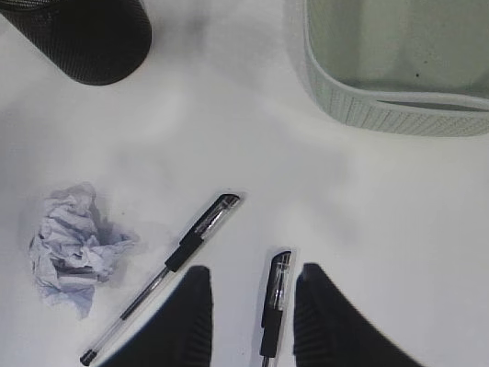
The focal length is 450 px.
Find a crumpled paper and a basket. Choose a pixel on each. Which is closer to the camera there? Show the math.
Crumpled paper: at (73, 242), depth ≈ 29.0 cm
Basket: at (417, 108), depth ≈ 24.4 cm
Compare the depths: 24.4 < 29.0
Closer to the camera: basket
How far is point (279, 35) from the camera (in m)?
0.344
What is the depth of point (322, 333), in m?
0.087
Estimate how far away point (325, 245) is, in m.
0.309
